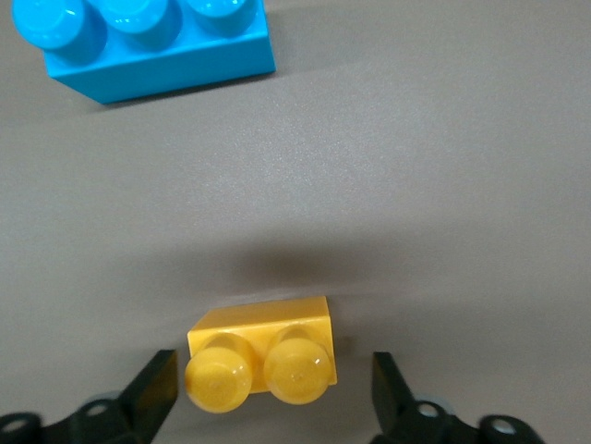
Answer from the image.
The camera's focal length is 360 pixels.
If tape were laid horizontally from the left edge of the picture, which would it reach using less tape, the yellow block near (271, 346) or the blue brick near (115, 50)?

the blue brick

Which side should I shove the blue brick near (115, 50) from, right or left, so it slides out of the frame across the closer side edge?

right

